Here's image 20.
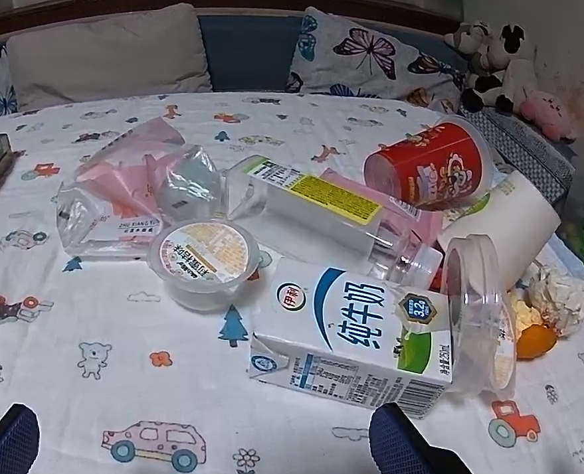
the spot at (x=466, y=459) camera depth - 196 mm
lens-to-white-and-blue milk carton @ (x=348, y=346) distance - 198 mm
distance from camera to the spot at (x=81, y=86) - 1005 mm
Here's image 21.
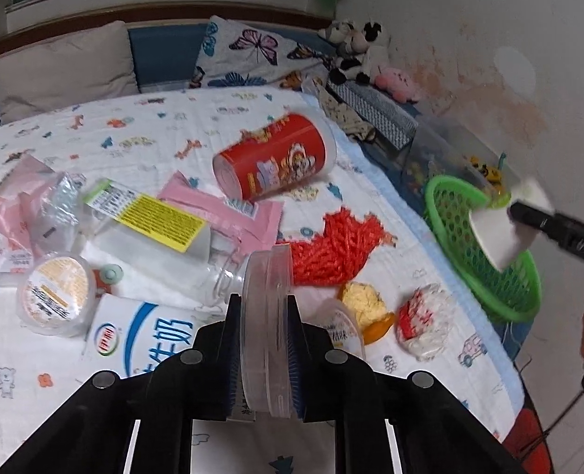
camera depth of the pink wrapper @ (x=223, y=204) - 236 mm
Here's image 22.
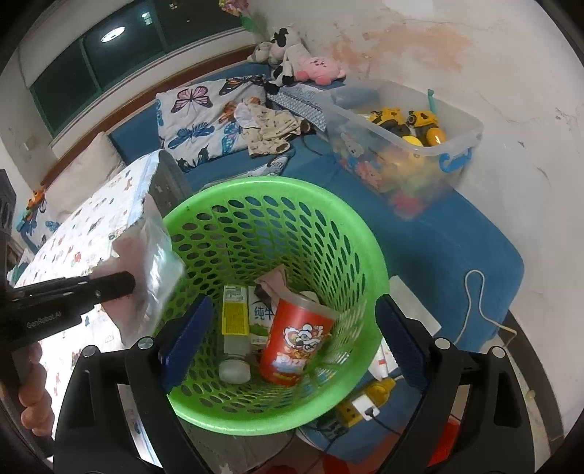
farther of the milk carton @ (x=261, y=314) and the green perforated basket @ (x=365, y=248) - the milk carton
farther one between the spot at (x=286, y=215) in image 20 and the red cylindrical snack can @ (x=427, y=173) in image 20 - the red cylindrical snack can @ (x=427, y=173) in image 20
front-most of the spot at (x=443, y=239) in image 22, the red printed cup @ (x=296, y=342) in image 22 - the red printed cup @ (x=296, y=342) in image 22
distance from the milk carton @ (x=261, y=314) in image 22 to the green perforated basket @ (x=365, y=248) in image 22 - 193 mm
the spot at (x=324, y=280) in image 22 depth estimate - 331 mm
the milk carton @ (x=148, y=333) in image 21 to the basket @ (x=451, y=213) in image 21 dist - 516 mm
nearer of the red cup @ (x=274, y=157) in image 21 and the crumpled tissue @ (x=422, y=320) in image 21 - the crumpled tissue
